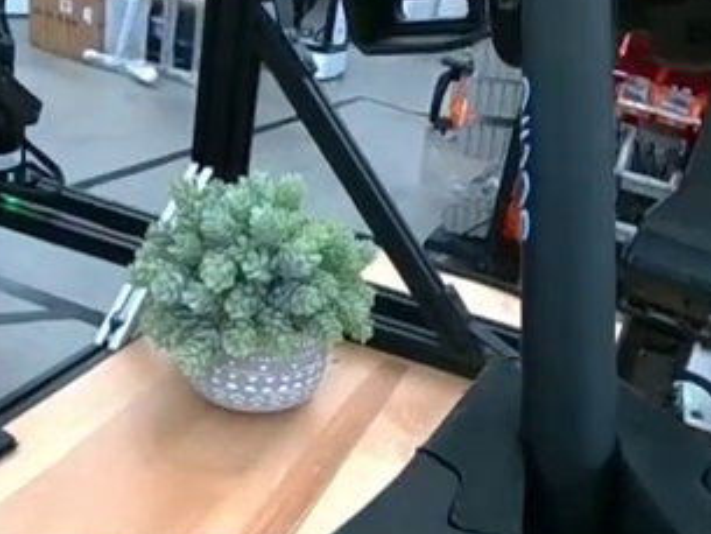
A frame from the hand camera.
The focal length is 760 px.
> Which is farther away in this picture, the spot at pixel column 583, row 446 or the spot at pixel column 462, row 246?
The spot at pixel column 462, row 246.
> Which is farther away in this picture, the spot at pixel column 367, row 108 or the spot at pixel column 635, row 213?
The spot at pixel column 367, row 108.
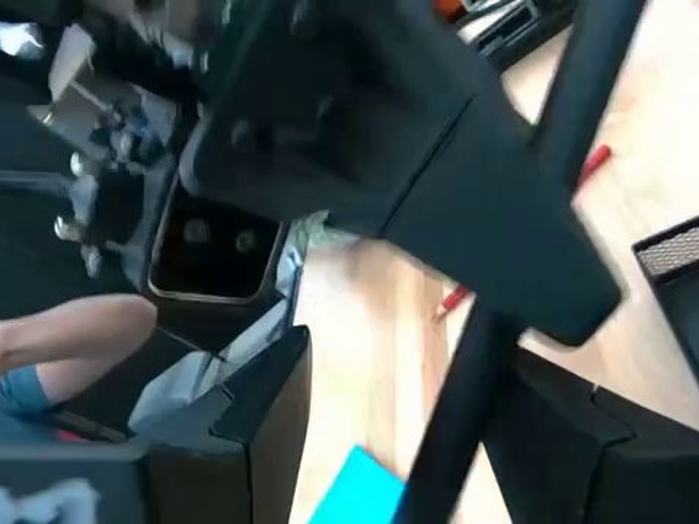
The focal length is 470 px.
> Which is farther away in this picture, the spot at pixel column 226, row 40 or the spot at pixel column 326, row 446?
The spot at pixel column 326, row 446.
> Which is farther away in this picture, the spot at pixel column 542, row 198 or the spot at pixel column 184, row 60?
The spot at pixel column 184, row 60.
